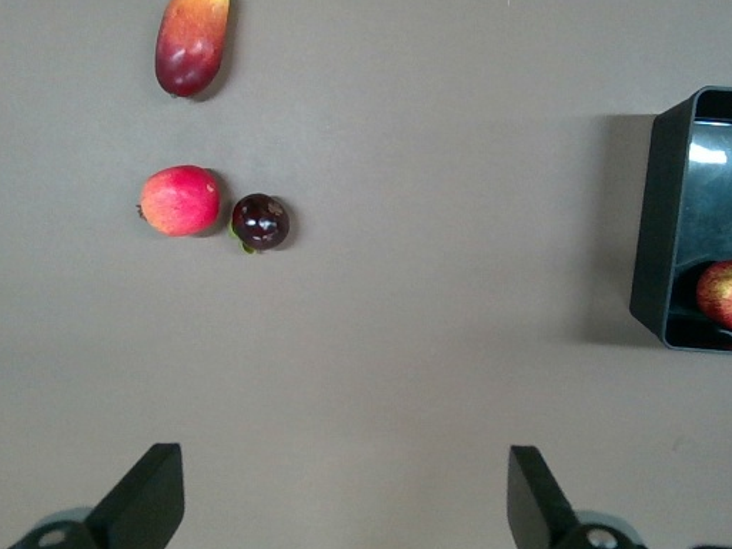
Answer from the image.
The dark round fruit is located 43 centimeters from the end effector's fingertips.
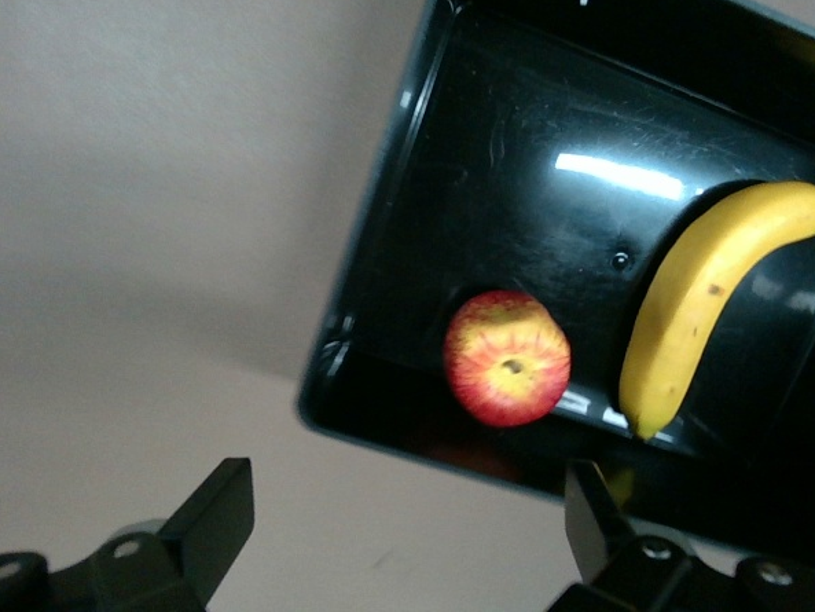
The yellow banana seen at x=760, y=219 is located 26 centimeters from the end effector's fingertips.
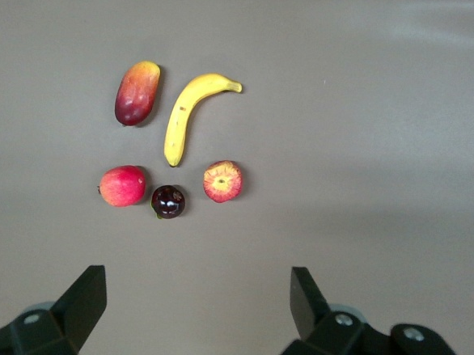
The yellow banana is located 43 centimeters from the end effector's fingertips.
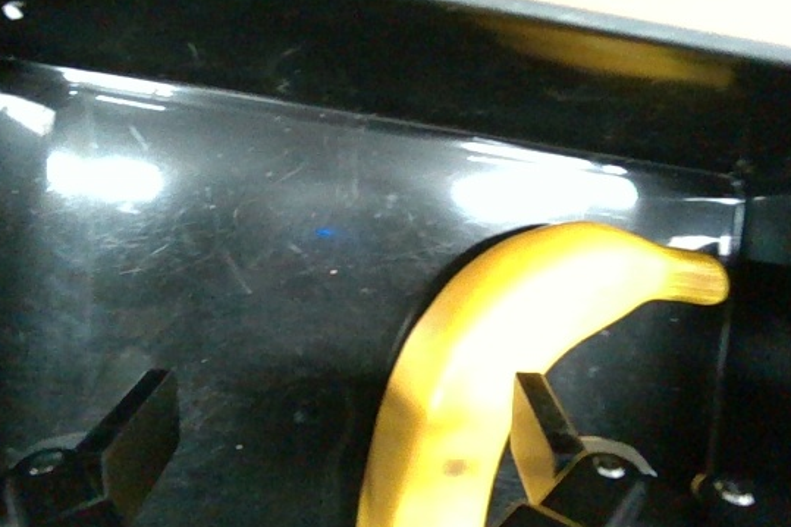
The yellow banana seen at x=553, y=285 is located 7 centimeters from the end effector's fingertips.
